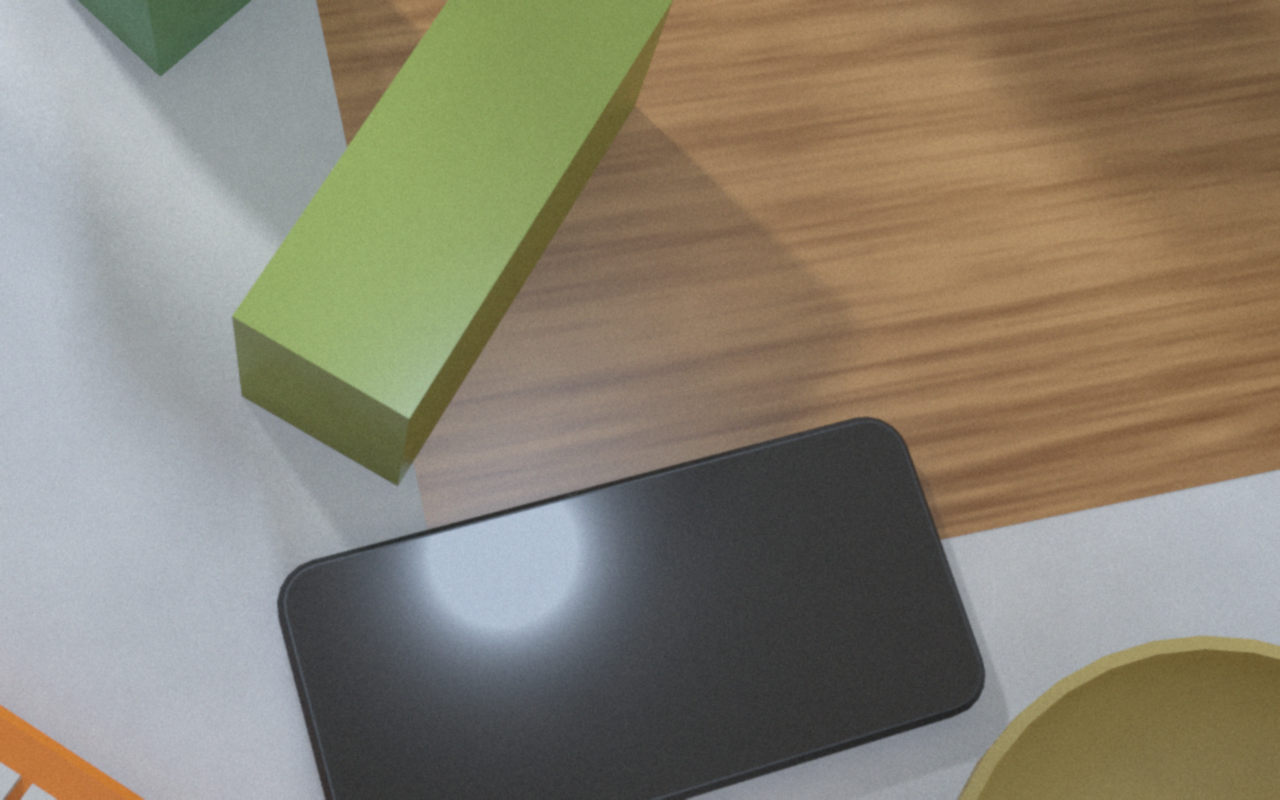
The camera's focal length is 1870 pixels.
If I drew a straight line from the block at (438,218) to the phone at (638,631), how long would it be, in inches? Number only.
4.0
Guess how far the phone at (638,631) is from the lens. Measure in inches. Number only.
16.5
Let me know the depth of the surface at (530,716). Measure in inches. Number only.
16.1
